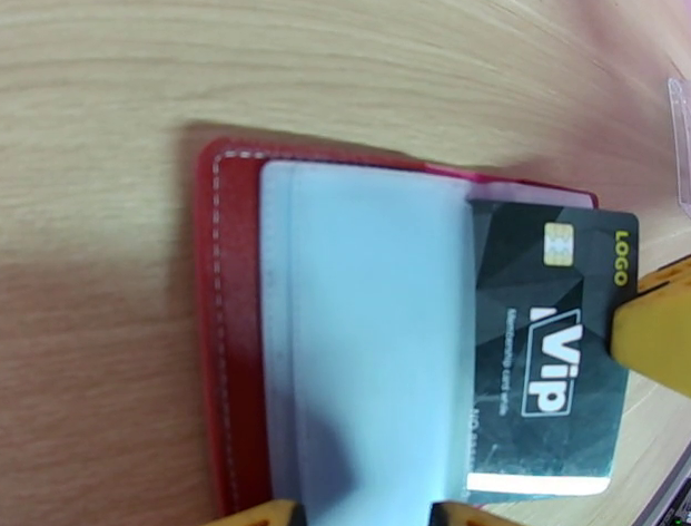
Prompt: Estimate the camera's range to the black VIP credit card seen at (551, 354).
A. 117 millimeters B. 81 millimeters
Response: A

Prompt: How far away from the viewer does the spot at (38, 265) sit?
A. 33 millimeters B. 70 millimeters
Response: B

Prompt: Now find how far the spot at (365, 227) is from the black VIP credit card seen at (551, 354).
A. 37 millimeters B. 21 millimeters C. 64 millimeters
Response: C

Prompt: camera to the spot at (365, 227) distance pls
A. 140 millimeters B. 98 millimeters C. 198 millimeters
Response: B

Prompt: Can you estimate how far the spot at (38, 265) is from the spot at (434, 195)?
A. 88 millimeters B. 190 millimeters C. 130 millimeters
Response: A

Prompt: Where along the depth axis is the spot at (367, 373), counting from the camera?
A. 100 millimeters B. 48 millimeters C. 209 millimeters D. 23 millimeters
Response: A

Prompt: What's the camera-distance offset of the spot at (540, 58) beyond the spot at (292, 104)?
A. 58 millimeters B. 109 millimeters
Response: A

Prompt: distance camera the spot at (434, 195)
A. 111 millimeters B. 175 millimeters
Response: A

